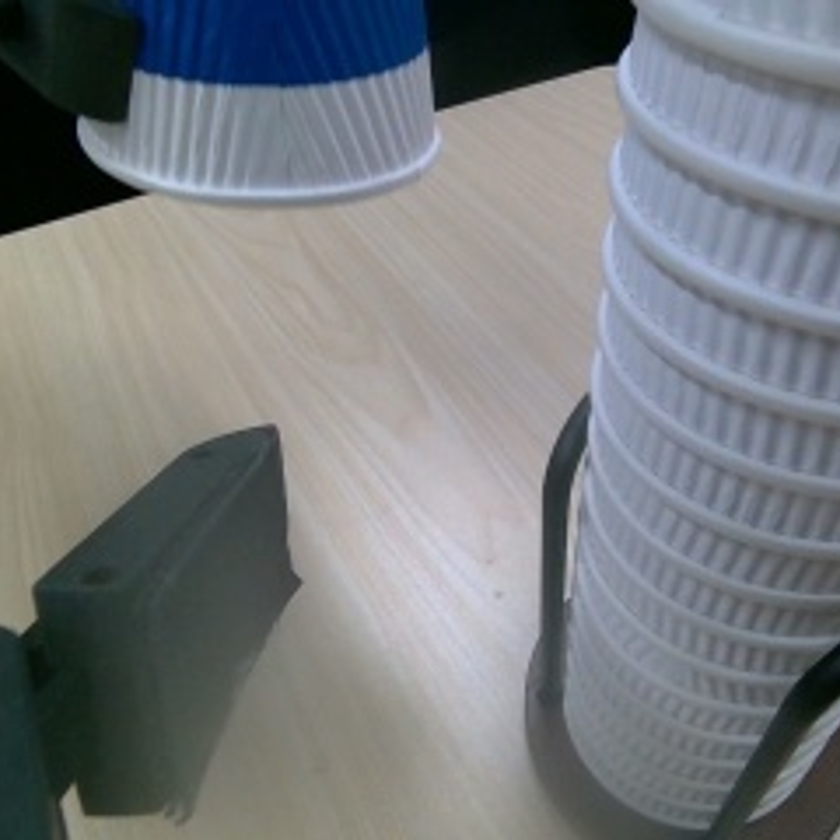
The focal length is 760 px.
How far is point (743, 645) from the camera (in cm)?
15.0
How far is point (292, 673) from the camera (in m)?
0.27
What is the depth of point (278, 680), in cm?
26.5
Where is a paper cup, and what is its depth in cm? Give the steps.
Location: (281, 106)
Edges: (131, 101), (432, 101)
Size in pixels = 432 - 131 = 301 px
Physical size ≈ 5.8 cm
Distance = focal length · physical size / size in pixels = 760 · 5.8 / 301 = 14.6 cm
